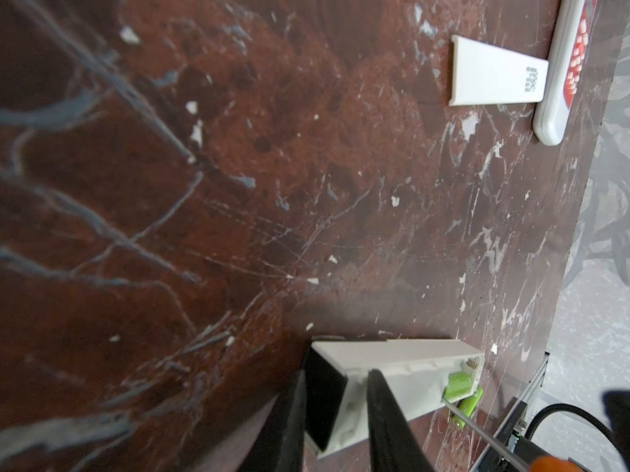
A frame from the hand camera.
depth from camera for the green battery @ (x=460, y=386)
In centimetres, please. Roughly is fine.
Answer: 15 centimeters
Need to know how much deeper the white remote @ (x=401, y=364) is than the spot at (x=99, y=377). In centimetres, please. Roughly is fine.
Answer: 4 centimeters
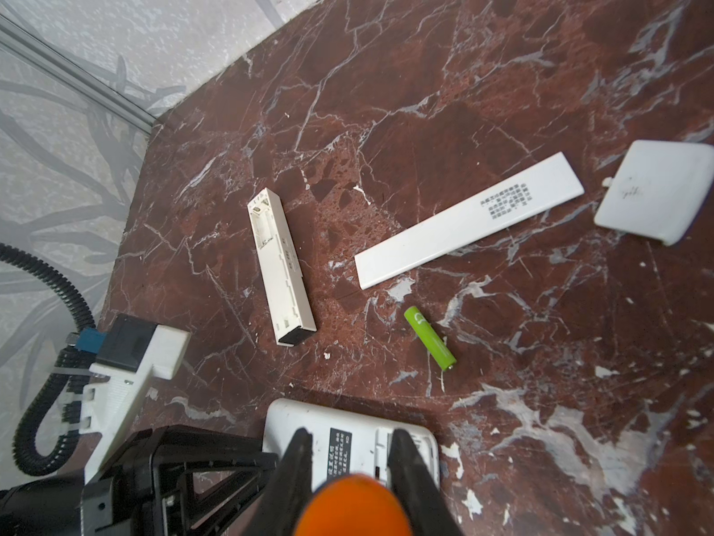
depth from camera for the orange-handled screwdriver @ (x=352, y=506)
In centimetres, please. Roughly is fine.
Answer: 6 centimeters
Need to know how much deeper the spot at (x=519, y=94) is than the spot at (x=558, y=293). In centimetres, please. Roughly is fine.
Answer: 4 centimeters
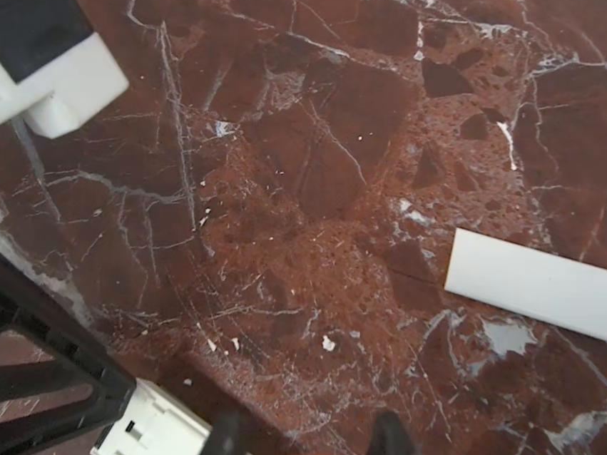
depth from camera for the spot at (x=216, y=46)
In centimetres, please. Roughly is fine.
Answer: 29 centimeters
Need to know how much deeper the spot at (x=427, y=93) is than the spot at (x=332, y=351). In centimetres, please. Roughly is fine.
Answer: 4 centimeters
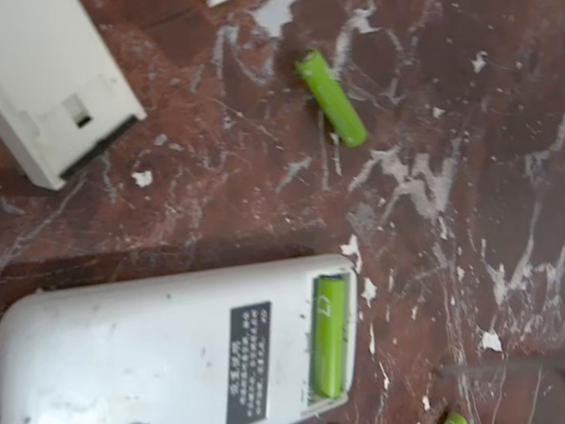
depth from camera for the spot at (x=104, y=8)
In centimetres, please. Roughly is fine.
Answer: 14 centimeters
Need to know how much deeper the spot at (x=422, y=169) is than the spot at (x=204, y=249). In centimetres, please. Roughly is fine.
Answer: 9 centimeters
